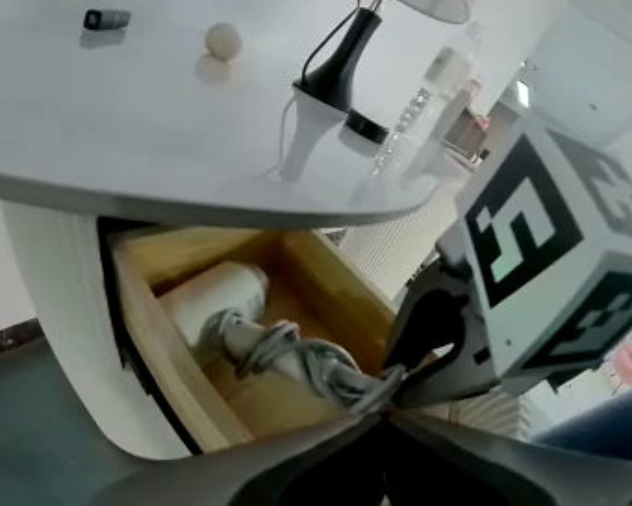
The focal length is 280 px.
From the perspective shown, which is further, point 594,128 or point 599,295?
point 594,128

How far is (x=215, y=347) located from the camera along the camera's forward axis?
0.760 feet

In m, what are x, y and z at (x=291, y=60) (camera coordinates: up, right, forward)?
(0.515, -0.083, 0.693)

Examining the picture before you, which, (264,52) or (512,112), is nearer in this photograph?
(264,52)

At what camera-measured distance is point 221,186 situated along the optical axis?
101mm

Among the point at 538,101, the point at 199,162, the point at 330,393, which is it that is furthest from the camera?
the point at 538,101

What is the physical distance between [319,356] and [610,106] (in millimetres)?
4998

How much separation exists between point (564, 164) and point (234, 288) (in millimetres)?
260

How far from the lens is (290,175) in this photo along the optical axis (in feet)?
0.45

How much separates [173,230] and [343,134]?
0.18 m

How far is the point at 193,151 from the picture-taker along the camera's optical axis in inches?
4.56

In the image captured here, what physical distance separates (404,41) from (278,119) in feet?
3.28

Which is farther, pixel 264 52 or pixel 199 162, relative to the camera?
pixel 264 52

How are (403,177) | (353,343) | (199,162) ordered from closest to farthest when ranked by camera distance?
(199,162)
(403,177)
(353,343)

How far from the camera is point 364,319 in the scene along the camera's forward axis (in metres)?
0.33

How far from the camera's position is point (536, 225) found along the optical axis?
0.234 ft

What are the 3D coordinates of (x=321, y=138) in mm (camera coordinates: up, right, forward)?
(93, 2, 222)

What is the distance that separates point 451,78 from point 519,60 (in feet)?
6.84

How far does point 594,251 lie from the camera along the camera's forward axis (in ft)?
0.16

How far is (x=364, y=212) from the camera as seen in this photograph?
13.7 cm

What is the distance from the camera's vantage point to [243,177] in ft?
0.38

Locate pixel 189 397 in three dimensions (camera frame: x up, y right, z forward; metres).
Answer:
(-0.091, -0.086, 0.168)

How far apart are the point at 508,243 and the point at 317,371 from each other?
0.498 ft
